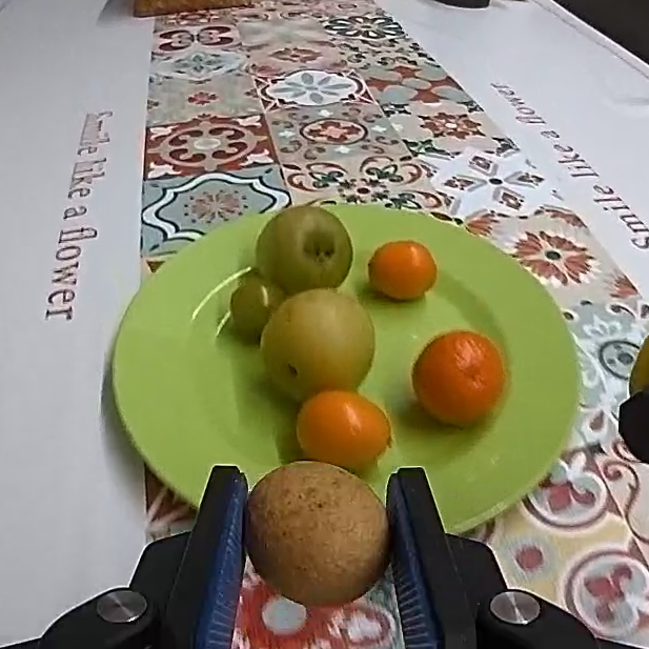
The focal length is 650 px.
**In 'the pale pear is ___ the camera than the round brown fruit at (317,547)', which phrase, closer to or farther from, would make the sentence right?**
farther from

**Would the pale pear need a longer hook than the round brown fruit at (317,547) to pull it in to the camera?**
yes

